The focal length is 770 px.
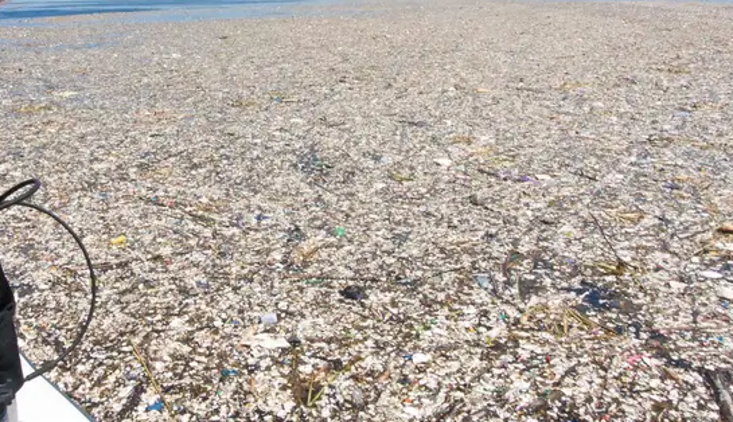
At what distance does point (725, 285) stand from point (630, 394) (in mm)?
1517

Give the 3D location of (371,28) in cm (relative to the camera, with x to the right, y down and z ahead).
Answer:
(11, -563, 2529)

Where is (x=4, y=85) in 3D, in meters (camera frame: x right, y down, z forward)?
(-5.88, -2.01, 12.52)

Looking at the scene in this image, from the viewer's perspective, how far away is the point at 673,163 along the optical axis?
23.9ft

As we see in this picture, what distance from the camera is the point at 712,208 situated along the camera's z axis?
5980 mm

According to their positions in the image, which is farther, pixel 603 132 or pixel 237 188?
pixel 603 132

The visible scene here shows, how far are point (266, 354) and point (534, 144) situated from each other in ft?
16.4

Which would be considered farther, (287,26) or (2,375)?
(287,26)

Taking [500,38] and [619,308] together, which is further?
[500,38]

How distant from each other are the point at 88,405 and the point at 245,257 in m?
1.89

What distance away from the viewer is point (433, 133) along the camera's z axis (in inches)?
344

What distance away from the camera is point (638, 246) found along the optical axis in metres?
5.23

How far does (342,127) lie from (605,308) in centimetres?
525

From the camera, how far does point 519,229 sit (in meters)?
5.61

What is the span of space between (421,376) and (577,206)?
2.93 m

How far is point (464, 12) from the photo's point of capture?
34.4 meters

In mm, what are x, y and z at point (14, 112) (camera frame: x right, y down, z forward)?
(-4621, -1270, 10054)

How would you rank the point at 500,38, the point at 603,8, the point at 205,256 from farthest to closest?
the point at 603,8
the point at 500,38
the point at 205,256

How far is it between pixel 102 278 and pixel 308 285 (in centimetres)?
131

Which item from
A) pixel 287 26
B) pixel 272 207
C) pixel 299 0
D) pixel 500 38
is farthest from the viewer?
pixel 299 0

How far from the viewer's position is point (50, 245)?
529 cm

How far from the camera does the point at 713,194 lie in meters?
6.34

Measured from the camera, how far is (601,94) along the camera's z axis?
10.9 m
